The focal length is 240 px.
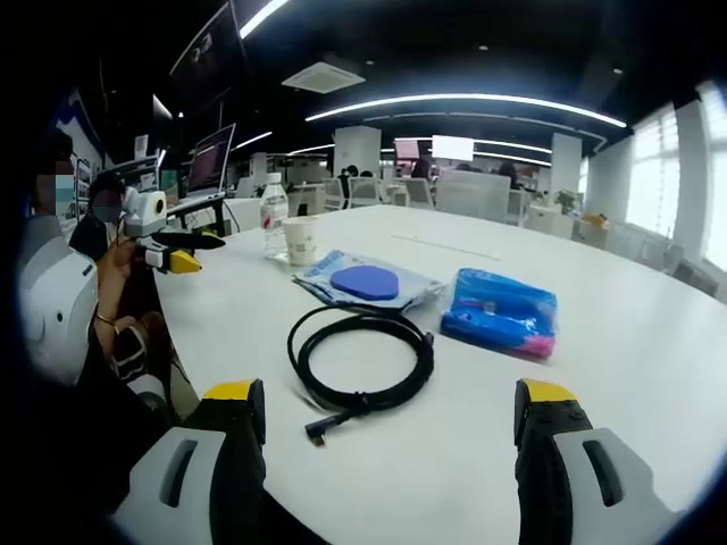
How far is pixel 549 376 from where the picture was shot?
186 mm

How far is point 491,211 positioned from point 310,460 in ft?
4.826

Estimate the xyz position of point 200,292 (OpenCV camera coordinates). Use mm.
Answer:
(-308, 26, 317)

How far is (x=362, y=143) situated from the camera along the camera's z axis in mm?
4571

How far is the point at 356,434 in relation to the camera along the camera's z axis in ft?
0.473

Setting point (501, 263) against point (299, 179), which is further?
point (299, 179)

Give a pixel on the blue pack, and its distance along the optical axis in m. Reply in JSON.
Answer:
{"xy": [500, 313], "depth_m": 0.253}

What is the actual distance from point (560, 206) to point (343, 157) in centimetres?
416.9

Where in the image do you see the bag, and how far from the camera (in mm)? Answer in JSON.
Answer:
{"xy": [364, 284], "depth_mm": 338}

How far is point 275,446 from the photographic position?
0.125 metres

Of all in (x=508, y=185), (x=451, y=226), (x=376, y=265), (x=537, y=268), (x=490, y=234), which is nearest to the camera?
(x=376, y=265)

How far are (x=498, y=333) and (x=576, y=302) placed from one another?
9.42 inches

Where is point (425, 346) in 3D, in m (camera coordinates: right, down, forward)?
(0.039, 0.066, 0.219)

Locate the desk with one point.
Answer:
(635,363)

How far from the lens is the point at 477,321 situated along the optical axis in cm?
24.3

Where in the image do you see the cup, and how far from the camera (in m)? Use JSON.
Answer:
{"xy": [301, 242], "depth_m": 0.410}

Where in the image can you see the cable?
(361,361)

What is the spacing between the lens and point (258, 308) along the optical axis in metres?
0.291

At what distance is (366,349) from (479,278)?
0.152m

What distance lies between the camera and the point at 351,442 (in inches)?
5.43

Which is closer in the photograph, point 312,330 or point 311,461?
point 311,461

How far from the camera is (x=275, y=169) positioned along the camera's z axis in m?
4.527
